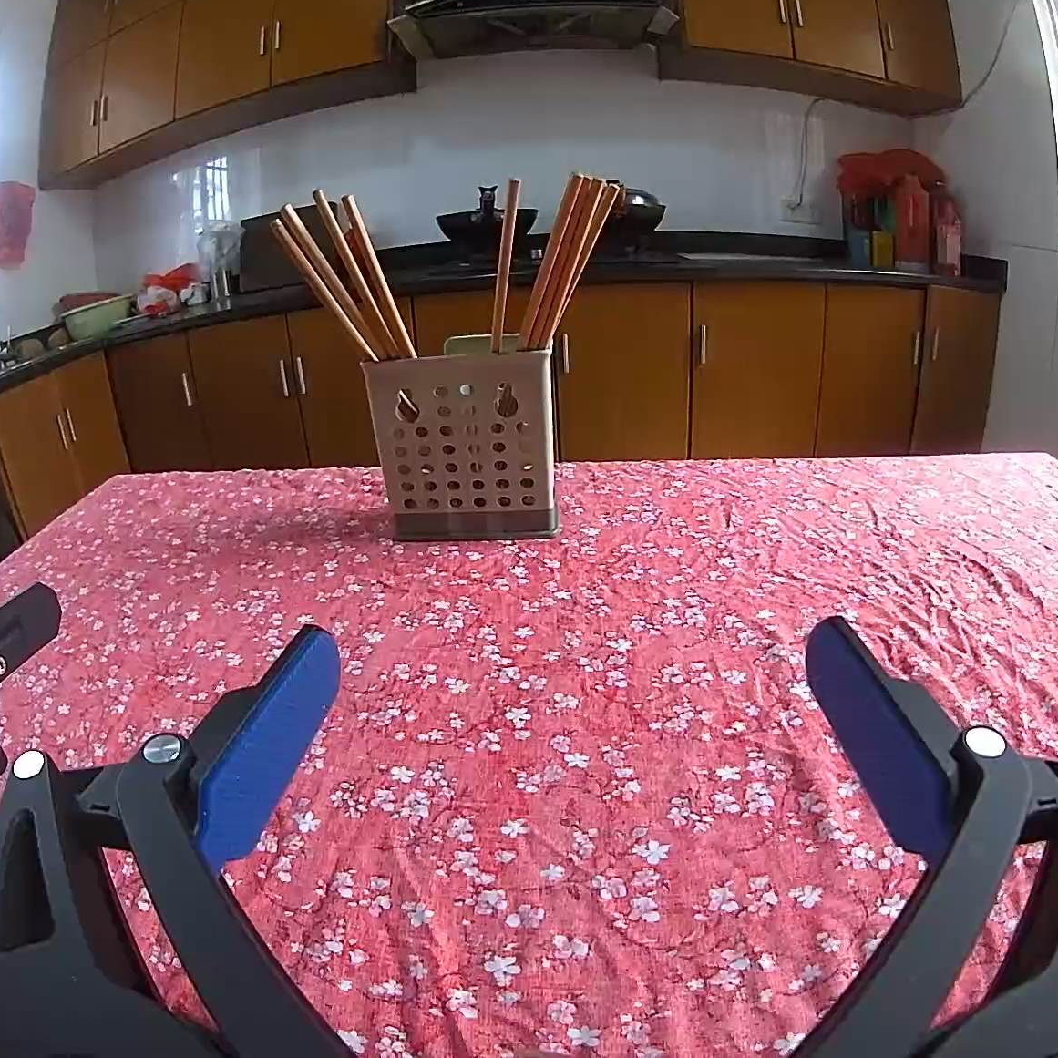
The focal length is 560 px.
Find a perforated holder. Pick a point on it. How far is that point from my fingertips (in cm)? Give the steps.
Where the fingertips would meet: at (578, 620), depth ~ 12.9 cm
Perforated holder: at (466, 430), depth ~ 38.6 cm
Forward = object depth - fingertip depth = 38.6 - 12.9 = 25.7 cm
Right of the fingertips ~ -7.6 cm
Down from the fingertips ~ -6.1 cm
Total distance = sqrt(forward**2 + right**2 + down**2) = sqrt(25.7**2 + (-7.6)**2 + (-6.1)**2) = 27.5 cm
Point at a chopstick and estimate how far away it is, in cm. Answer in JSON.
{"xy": [313, 282], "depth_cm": 29.9}
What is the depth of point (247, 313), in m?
1.391
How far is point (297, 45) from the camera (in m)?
1.248
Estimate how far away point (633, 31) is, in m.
1.477
